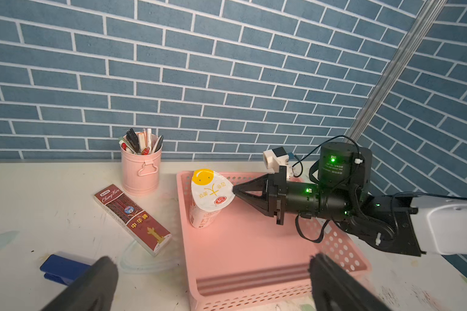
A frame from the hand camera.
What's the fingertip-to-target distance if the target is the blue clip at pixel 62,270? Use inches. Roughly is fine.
About 14 inches

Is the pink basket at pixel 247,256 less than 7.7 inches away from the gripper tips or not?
No

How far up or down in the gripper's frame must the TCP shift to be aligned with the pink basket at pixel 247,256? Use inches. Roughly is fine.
12 inches down

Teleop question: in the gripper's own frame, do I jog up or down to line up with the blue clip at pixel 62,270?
Down

